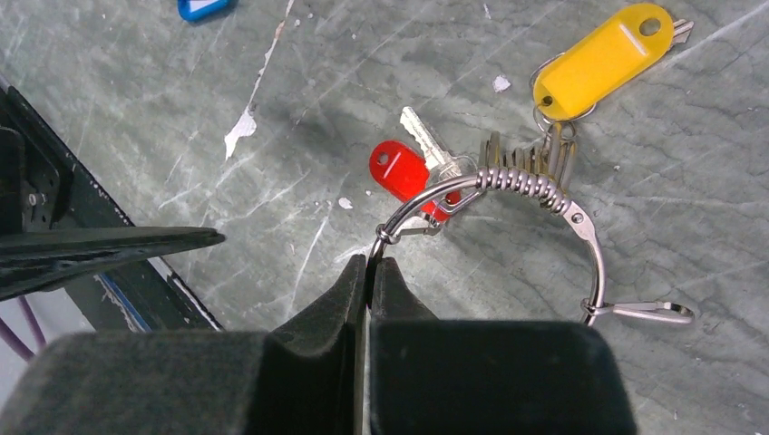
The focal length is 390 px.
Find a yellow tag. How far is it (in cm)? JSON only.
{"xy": [631, 40], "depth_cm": 13.4}
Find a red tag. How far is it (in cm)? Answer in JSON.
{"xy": [396, 163], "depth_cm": 18.4}
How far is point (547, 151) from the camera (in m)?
0.146
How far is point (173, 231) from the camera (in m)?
0.125
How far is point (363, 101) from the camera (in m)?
0.191
